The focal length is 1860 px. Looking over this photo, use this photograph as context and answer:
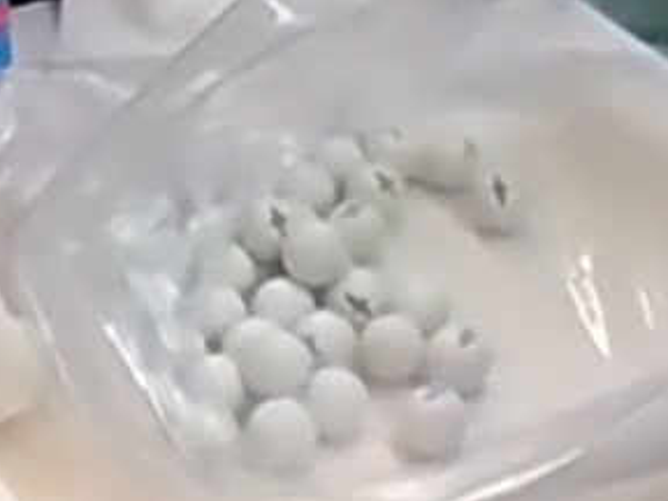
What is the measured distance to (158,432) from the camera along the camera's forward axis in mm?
424

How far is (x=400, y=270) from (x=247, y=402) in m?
0.071

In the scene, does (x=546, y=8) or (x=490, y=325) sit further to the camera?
(x=546, y=8)

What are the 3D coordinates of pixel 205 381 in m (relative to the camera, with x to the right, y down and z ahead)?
(-0.031, 0.031, 0.446)

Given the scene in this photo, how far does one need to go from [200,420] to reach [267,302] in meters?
0.053

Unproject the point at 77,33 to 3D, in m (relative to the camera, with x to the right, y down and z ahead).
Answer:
(-0.081, -0.069, 0.591)

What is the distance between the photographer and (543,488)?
0.414m

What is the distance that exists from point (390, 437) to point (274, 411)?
31 mm

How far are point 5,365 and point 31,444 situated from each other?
0.073ft

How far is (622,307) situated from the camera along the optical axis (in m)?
0.497

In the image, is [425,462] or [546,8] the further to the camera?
[546,8]

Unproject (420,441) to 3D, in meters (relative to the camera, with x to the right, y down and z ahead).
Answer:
(0.021, 0.045, 0.446)

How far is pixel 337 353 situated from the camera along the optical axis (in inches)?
18.16

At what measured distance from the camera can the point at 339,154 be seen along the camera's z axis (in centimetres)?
53.2

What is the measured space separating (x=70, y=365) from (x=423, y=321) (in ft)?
0.299

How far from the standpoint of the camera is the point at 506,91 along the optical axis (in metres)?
0.564

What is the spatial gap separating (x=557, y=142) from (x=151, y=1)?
0.138 meters

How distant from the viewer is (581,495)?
0.418 m

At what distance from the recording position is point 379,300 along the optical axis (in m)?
0.477

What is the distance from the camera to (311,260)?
0.478 m

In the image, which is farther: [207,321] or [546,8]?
[546,8]
